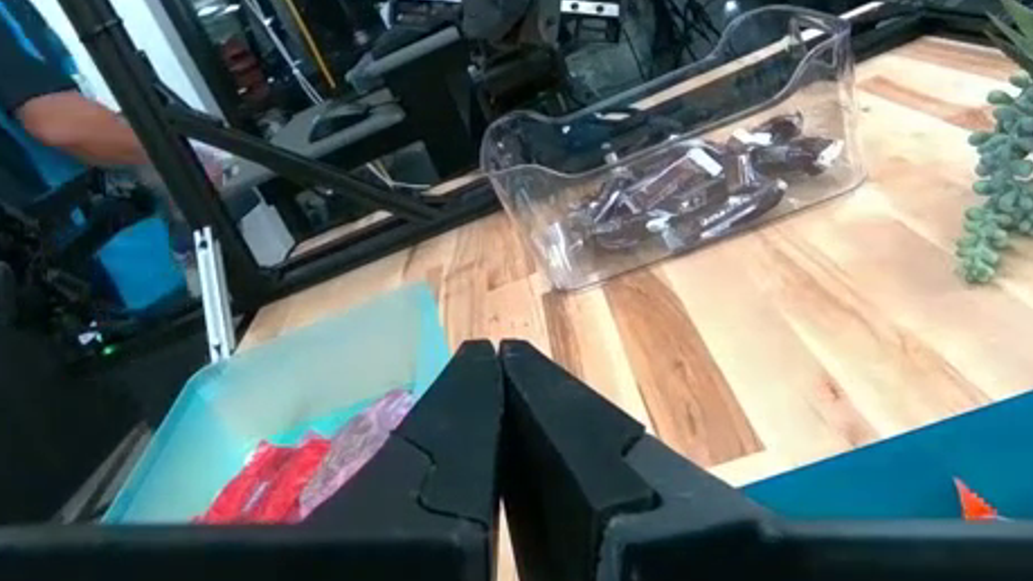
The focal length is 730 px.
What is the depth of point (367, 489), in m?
0.064
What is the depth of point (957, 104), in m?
0.529
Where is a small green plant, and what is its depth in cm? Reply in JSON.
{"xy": [1018, 210], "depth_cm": 37.0}
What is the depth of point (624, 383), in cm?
41.1
